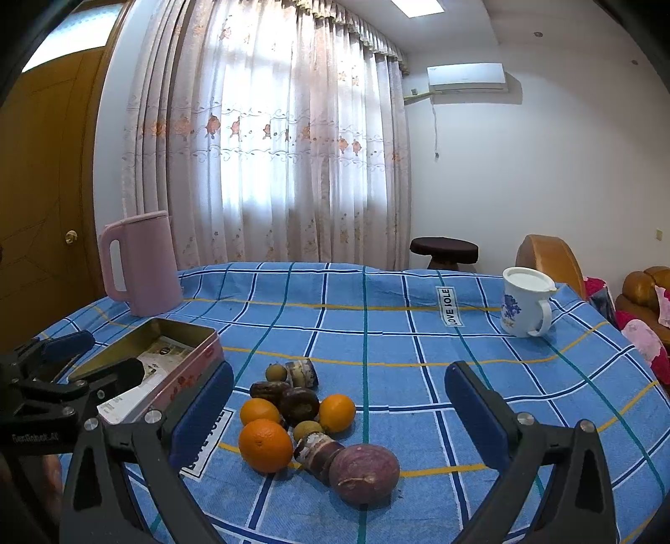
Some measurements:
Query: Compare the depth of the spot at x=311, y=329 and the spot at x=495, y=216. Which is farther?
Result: The spot at x=495, y=216
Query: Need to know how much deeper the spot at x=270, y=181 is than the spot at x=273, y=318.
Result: About 86.8 centimeters
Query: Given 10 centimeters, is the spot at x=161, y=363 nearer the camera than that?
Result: No
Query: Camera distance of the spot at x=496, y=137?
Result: About 173.9 centimeters
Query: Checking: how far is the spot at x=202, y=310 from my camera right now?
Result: About 46.8 centimeters
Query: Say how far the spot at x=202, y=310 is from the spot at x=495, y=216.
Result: About 244.3 centimeters
